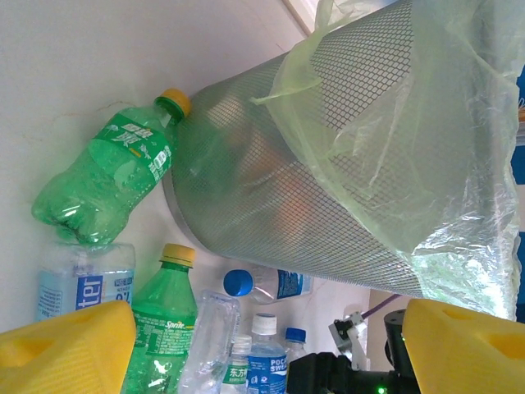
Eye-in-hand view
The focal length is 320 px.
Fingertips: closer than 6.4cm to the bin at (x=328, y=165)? No.
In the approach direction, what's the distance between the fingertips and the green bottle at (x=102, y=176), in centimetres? Approximately 14.8cm.
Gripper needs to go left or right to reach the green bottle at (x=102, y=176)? Left.
